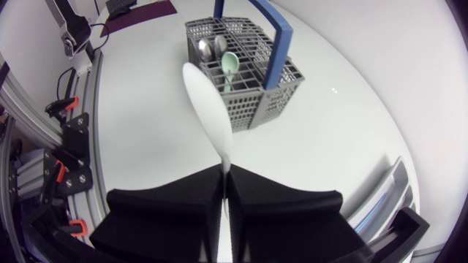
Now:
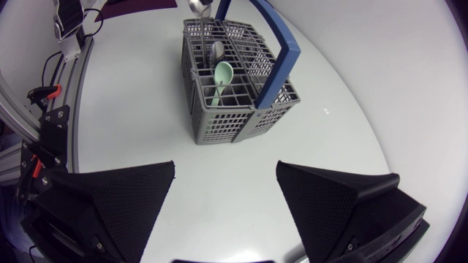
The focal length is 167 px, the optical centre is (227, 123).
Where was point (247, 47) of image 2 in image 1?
[248, 38]
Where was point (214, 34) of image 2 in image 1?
[215, 31]
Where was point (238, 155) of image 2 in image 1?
[254, 139]
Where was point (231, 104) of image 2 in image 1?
[241, 88]
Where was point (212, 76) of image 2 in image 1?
[220, 67]
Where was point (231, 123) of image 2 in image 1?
[244, 107]
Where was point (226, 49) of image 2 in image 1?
[228, 42]
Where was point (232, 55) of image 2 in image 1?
[235, 47]
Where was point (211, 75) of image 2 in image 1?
[219, 66]
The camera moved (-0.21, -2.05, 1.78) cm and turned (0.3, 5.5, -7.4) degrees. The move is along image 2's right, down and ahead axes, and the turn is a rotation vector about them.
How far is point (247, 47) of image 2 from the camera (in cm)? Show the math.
In image 1: (248, 38)
Lens distortion: too large to triangulate
Estimated depth ≈ 26.8 cm
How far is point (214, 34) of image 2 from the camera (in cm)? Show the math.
In image 1: (215, 31)
Lens distortion: too large to triangulate
Estimated depth ≈ 27.1 cm
